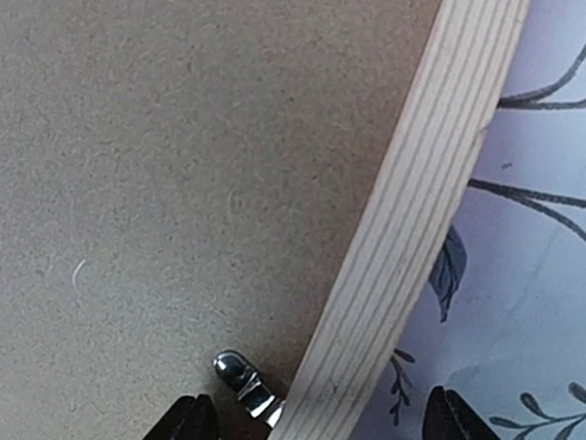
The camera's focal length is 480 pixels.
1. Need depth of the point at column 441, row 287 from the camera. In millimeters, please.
96 millimeters
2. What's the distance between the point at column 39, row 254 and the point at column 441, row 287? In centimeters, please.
10.3 centimeters
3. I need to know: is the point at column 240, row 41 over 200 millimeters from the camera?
no
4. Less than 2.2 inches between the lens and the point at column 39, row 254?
no
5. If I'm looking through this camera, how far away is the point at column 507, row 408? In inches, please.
3.7 inches
